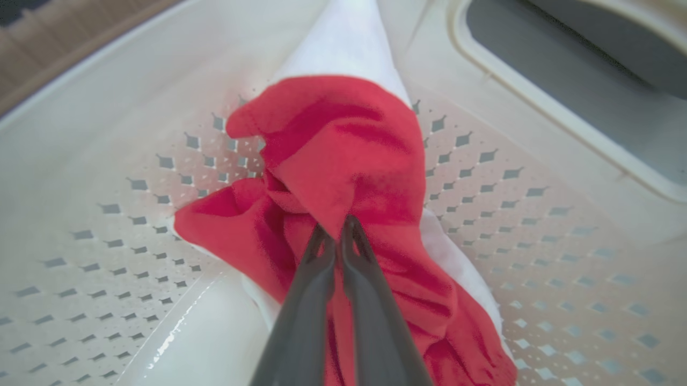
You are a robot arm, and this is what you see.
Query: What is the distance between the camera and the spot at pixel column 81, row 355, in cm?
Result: Around 12.0cm.
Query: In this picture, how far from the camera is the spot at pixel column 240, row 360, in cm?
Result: Close to 15.6cm.
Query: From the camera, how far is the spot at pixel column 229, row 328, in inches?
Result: The camera is 6.3in from the spot at pixel column 229, row 328.
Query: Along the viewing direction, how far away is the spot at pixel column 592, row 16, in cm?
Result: Estimated at 19.5cm.
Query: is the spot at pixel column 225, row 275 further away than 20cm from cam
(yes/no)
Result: No
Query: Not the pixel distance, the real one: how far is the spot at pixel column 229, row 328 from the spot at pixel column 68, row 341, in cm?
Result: About 7.8cm apart.
